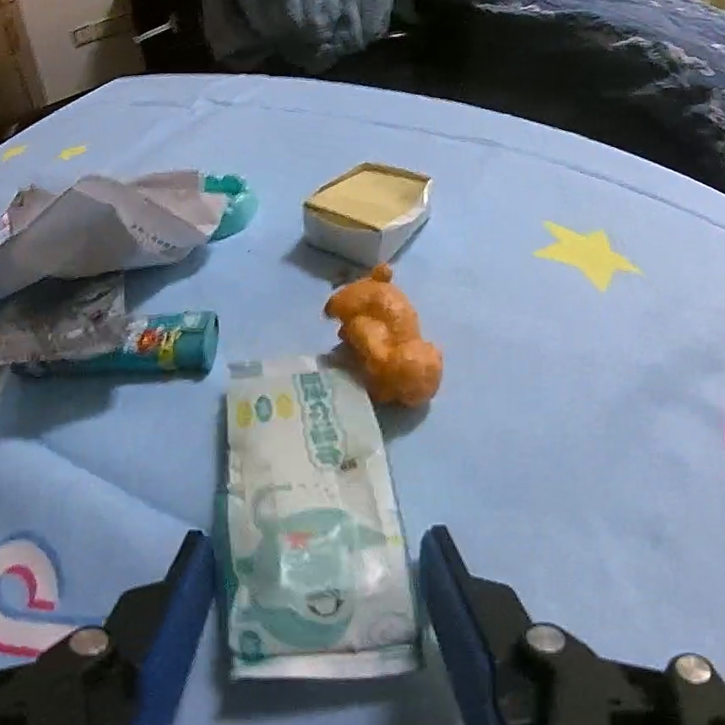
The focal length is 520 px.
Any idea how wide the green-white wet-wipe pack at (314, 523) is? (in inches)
About 1.7 in

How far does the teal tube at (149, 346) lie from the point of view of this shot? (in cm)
About 16.6 cm

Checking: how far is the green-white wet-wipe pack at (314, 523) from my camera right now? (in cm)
About 11.7 cm

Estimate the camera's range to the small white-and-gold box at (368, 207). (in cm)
About 19.3 cm

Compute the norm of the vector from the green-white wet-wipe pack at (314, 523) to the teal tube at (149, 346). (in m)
About 0.088 m

